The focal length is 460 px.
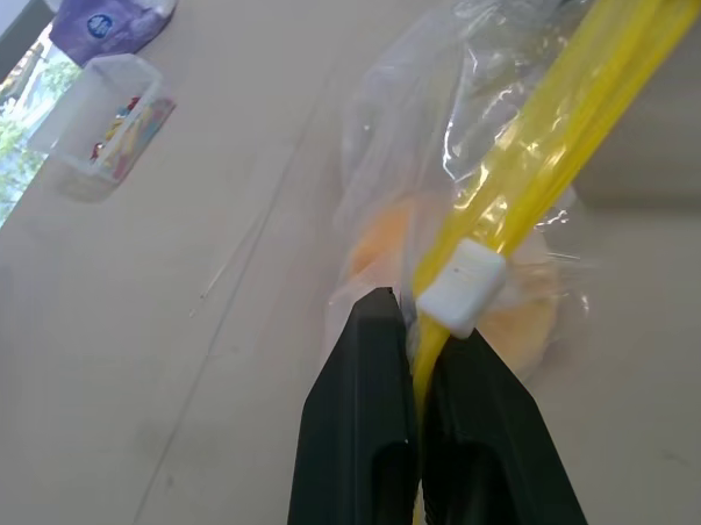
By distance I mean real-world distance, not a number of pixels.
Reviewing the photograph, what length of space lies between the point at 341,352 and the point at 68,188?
44.1 centimetres

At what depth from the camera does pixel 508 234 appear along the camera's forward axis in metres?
0.067

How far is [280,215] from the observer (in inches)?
9.55

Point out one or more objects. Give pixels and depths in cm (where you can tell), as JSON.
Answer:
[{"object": "bag", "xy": [496, 135]}, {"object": "plain yellow-orange bun", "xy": [509, 314]}, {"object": "bright yellow seal strip", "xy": [543, 122]}, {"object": "small white slider", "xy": [459, 289], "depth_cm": 6.6}]

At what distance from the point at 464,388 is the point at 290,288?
6.16 inches

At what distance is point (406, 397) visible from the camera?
0.062 m

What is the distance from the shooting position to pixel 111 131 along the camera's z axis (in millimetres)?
405

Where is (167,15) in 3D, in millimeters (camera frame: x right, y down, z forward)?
(-194, -263, 486)

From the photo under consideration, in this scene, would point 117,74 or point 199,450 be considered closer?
point 199,450

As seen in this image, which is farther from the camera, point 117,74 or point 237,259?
point 117,74

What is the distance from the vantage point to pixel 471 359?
0.066 metres

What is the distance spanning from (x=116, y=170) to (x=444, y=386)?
0.372m

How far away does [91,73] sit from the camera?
0.406 meters

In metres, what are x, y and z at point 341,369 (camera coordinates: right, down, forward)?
(-0.001, 0.016, 0.067)

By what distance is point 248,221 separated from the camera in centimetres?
25.5

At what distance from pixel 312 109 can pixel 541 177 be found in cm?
22.9

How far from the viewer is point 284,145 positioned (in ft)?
0.898
